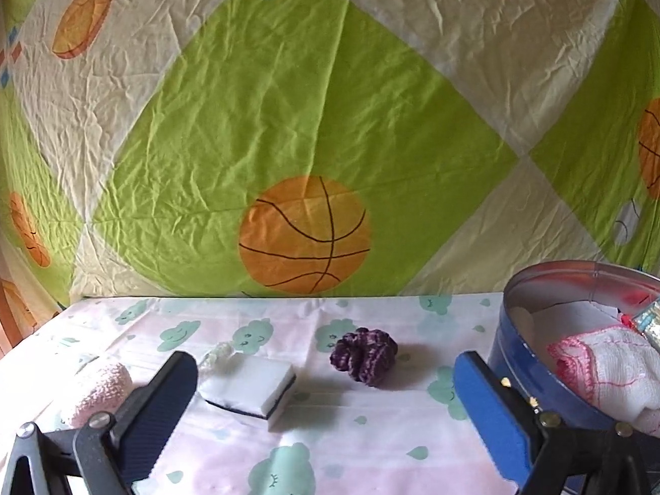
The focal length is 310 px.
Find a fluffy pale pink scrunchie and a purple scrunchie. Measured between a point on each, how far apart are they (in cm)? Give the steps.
Fluffy pale pink scrunchie: pixel (102, 387), depth ≈ 19.5 cm
Purple scrunchie: pixel (365, 354), depth ≈ 24.0 cm
Gap in the image plane ≈ 22.2 cm
Depth gap = 24.0 - 19.5 = 4.5 cm
Distance = √(gap in the image plane² + depth gap²) = √(22.2² + 4.5²) = 22.7 cm
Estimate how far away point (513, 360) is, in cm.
17.0
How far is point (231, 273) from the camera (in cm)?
36.9
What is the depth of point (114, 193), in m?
0.33
